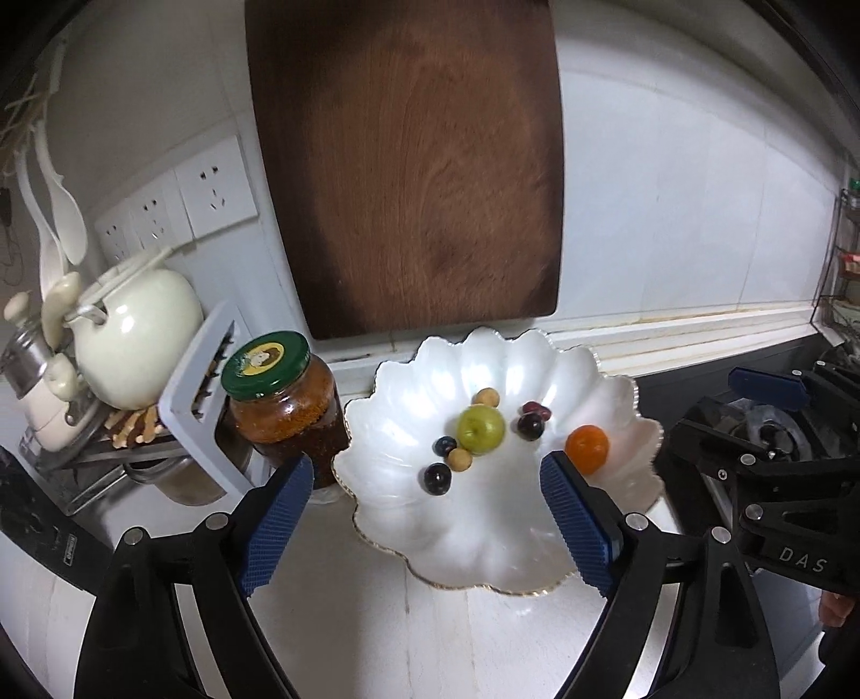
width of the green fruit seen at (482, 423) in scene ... 4.5 cm.
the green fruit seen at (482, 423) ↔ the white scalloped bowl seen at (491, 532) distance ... 9.9 cm.
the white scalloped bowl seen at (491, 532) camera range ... 25.4 cm.
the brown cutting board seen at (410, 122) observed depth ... 21.9 cm.
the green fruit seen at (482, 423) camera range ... 29.4 cm.
